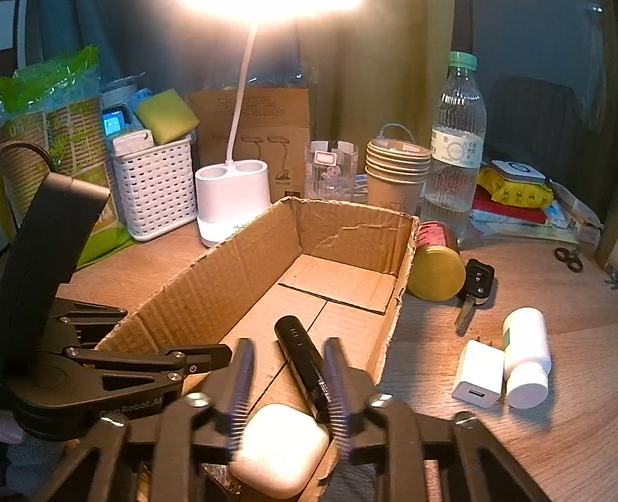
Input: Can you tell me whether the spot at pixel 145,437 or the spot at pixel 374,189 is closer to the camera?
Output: The spot at pixel 145,437.
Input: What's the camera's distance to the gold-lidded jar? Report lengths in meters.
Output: 0.236 m.
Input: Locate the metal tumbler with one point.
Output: Not visible.
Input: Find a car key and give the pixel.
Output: 474,286
